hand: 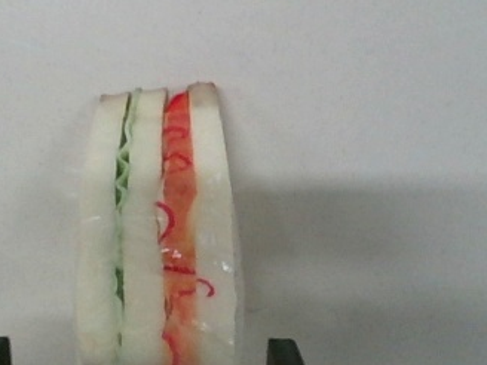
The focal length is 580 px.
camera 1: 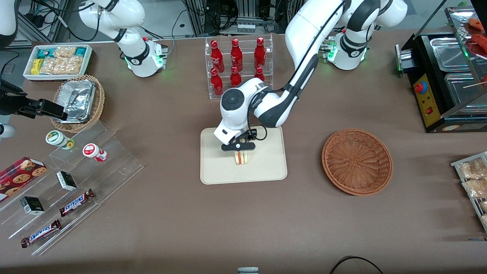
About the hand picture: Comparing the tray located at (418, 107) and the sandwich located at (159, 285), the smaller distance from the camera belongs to the sandwich.
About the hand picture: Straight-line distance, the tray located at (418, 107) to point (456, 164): 2.9 centimetres.
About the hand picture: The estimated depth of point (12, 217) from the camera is 22.9 centimetres.
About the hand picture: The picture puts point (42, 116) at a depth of 22.4 centimetres.
